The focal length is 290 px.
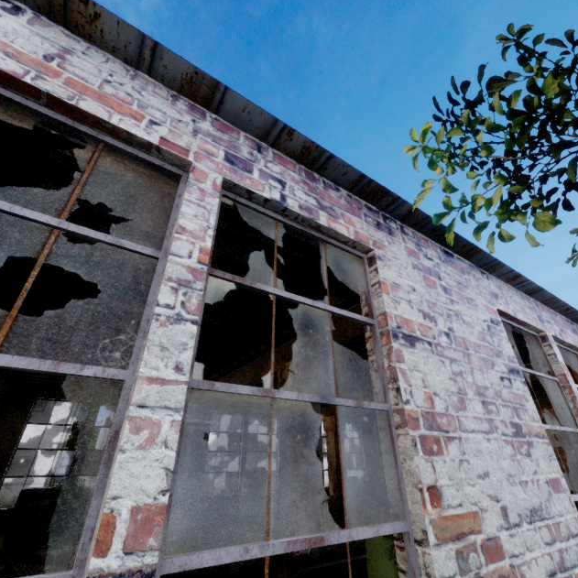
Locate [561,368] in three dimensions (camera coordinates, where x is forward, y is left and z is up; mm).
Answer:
(4871, -4540, -1326)

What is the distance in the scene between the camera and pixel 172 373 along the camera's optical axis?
59.6 inches

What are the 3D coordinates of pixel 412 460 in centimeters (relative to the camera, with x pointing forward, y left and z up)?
(218, -92, -127)

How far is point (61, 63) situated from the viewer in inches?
77.3

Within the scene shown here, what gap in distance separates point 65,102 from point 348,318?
258 centimetres

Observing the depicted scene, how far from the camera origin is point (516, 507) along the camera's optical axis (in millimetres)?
2586

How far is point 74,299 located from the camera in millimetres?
4874

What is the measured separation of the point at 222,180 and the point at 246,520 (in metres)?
13.2

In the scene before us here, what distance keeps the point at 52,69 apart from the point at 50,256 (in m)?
2.86

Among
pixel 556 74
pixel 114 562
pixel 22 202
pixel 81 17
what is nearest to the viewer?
pixel 114 562

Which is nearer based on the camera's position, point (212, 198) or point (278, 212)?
point (212, 198)

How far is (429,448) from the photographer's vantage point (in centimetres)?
231

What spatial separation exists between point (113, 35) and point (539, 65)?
9.78 feet

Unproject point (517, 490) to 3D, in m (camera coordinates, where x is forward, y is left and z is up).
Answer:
(2.70, -2.11, -1.86)

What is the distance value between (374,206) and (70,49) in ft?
10.1

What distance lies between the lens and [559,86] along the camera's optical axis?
1895 millimetres

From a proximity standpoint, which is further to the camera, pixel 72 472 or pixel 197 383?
pixel 72 472

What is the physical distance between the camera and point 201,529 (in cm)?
346

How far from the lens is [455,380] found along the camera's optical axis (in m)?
2.93

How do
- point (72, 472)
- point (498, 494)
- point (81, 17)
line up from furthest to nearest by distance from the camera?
point (72, 472), point (498, 494), point (81, 17)

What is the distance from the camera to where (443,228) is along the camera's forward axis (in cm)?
393

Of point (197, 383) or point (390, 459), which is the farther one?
point (390, 459)

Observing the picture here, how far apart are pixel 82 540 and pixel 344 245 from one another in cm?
280
